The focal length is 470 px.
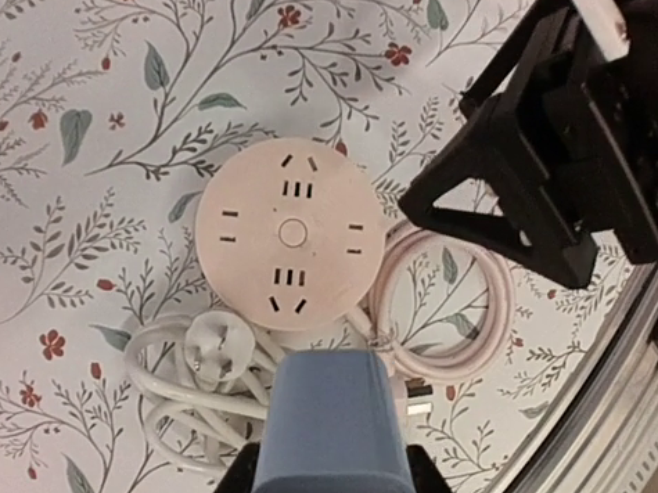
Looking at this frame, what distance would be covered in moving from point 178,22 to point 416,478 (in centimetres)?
27.4

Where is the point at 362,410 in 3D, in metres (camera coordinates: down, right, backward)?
(0.031, 0.006, -0.087)

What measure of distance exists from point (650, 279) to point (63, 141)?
0.453 metres

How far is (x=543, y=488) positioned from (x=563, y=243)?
281mm

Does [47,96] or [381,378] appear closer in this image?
[381,378]

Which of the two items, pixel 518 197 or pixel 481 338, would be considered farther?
pixel 481 338

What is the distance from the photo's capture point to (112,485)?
0.237 meters

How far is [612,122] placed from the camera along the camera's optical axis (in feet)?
0.331

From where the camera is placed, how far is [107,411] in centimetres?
23.9

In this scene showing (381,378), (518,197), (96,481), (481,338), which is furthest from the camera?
(481,338)

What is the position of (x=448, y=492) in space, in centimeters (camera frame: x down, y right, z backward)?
(4.4, 2.1, -7.4)

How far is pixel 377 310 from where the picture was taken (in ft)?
0.879

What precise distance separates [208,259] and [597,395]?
0.312m

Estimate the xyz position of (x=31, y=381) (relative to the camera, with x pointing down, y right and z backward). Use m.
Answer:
(0.079, -0.171, -0.228)

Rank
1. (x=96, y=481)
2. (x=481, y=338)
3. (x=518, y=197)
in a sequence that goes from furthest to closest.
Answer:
(x=481, y=338) → (x=96, y=481) → (x=518, y=197)

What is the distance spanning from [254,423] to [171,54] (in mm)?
222

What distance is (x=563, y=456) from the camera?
31.4cm

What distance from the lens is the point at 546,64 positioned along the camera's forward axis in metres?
0.112

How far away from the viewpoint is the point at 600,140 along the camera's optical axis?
0.330ft

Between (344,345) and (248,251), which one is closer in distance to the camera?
(248,251)

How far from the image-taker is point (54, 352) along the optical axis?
0.764 feet

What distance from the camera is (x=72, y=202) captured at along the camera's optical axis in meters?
0.239

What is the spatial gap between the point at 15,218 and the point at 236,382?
158 mm
